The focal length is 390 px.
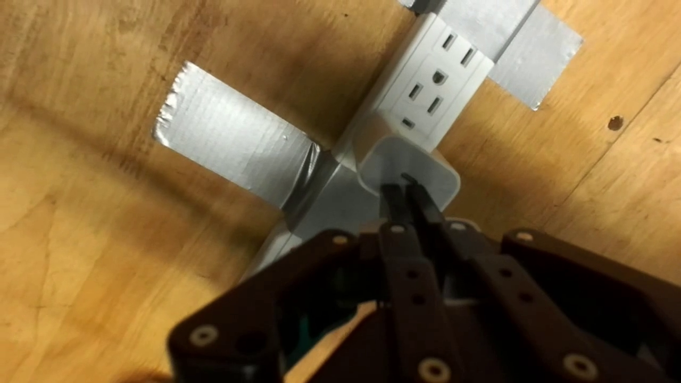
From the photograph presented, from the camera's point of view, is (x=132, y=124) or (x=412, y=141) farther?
(x=132, y=124)

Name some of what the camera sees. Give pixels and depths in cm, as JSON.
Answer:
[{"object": "socket", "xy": [446, 96], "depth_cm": 20.5}]

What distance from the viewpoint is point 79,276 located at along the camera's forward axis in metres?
0.240

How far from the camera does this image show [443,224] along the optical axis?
13.1 cm

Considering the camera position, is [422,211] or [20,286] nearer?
[422,211]

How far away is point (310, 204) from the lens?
215 millimetres

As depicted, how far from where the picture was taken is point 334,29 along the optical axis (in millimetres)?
215

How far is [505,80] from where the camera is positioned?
23.5 centimetres

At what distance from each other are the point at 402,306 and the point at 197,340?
44 millimetres

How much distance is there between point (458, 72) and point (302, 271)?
147 mm

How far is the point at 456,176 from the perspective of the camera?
0.168 m

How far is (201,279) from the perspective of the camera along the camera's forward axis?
251 mm

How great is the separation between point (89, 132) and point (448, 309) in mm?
215

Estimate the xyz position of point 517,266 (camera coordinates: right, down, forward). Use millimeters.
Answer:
(45, 19, 100)

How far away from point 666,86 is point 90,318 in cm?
39.6

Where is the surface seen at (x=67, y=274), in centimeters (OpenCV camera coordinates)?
(-16.8, 5.0, 23.9)

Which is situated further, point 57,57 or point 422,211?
point 57,57

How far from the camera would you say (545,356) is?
2.74 inches
